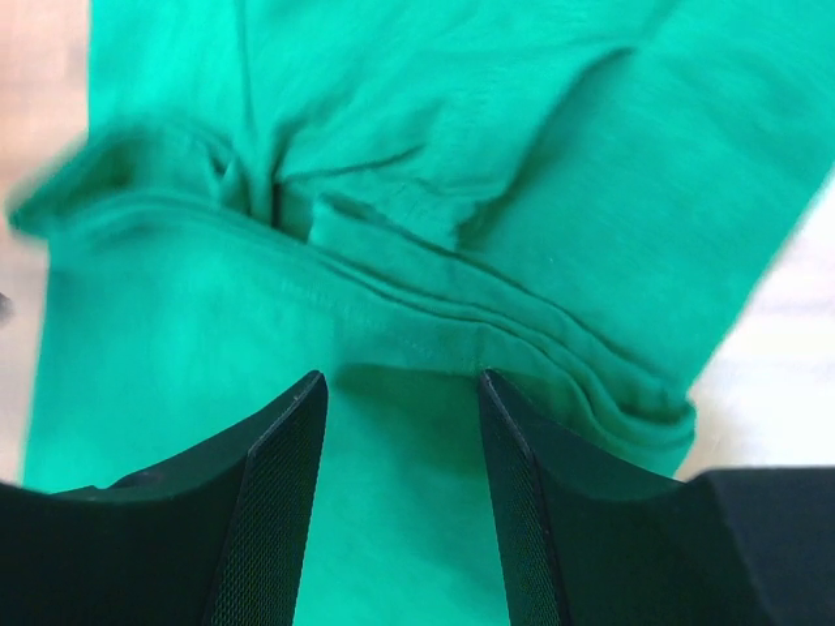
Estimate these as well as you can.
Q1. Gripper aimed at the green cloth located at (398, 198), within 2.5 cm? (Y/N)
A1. N.

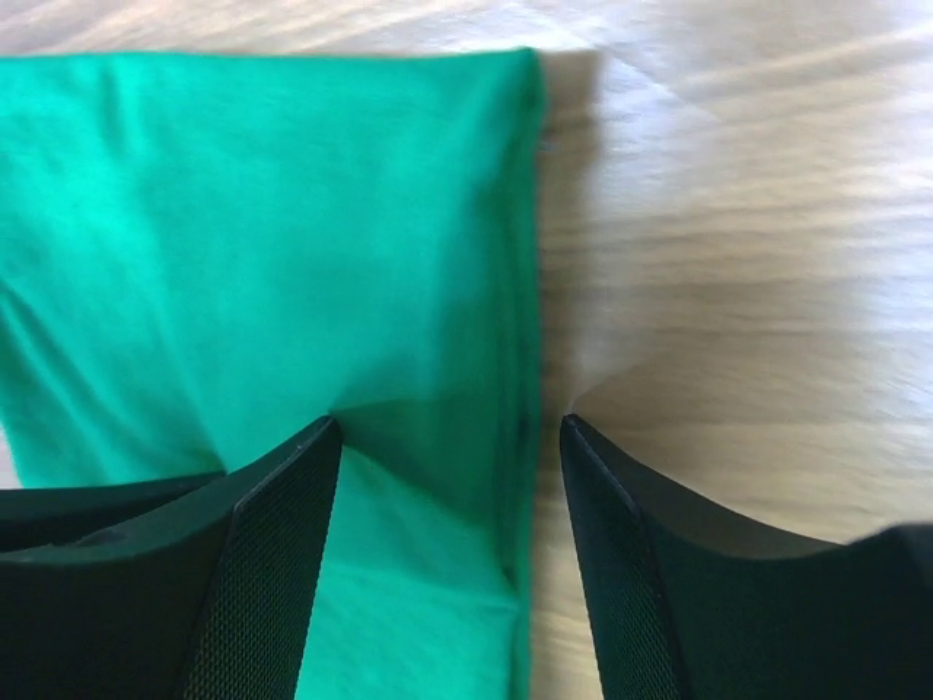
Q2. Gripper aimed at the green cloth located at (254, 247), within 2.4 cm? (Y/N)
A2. N.

